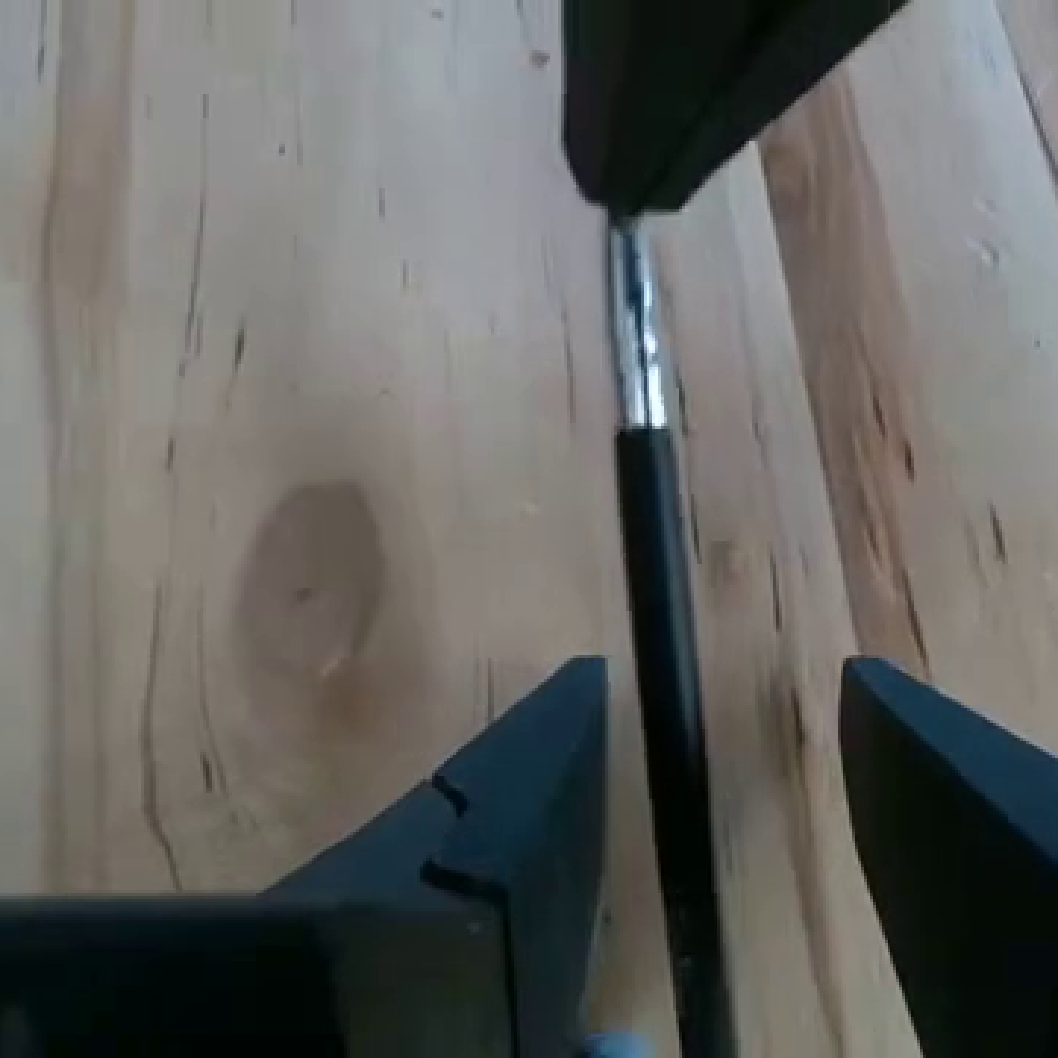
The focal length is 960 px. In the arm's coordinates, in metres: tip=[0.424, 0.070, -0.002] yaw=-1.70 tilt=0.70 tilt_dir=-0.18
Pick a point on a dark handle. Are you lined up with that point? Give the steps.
Dark handle: pixel (653, 615)
Spot straight below the gripper: (736, 700)
Offset right in the image ~ -0.011 m
Offset up in the image ~ 0.005 m
Image right, in the arm's axes = (cos(yaw), sin(yaw)) = (cos(-1.70), sin(-1.70)) = (-0.129, -0.992)
Image up, in the arm's axes = (-sin(yaw), cos(yaw)) = (0.992, -0.129)
Move = offset right * image right + offset up * image up = -0.011 * (-0.129, -0.992) + 0.005 * (0.992, -0.129) = (0.006, 0.010) m
Goal = tip + move = (0.424, 0.070) + (0.006, 0.010) = (0.430, 0.080) m
Length of the move = sqrt(0.006**2 + 0.010**2) = 0.012 m
Lined up (within 0.02 m)? 0.012 < 0.02, so yes
